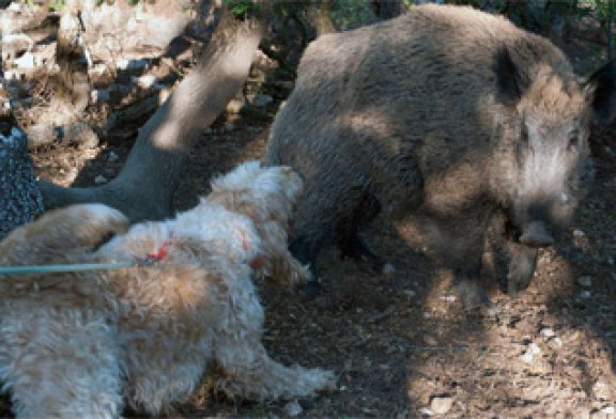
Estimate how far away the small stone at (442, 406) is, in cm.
410.9
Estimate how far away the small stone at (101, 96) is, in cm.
842.2
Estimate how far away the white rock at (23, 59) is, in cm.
926.6
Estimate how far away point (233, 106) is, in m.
8.656
